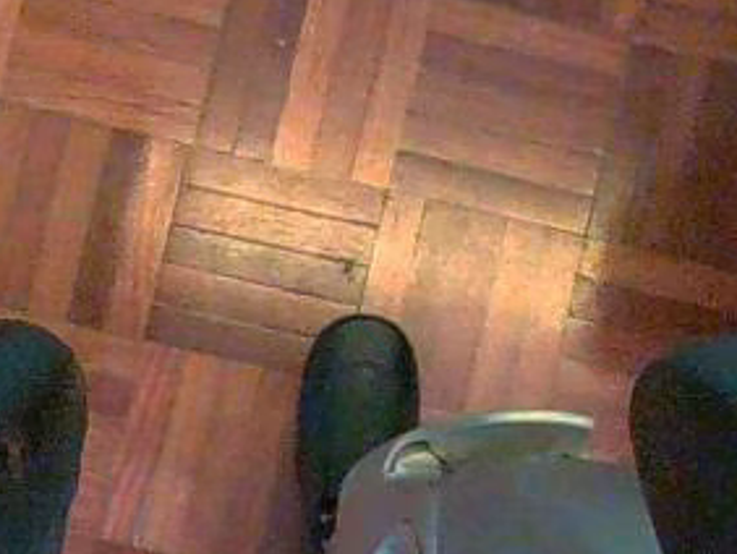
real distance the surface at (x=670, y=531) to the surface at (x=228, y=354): 21.8 in
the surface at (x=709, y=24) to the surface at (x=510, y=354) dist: 9.3 in
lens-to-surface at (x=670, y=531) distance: 4.0 in
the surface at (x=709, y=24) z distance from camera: 26.5 in
